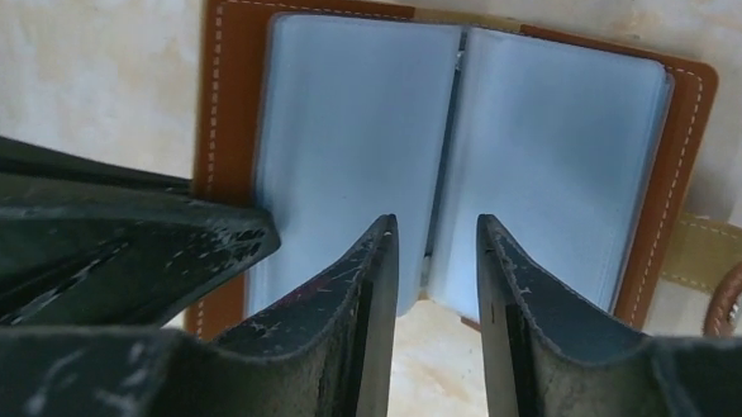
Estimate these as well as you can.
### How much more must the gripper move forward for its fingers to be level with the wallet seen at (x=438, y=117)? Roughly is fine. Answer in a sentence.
The axial distance from the jaws to the wallet seen at (x=438, y=117) is 32 millimetres.

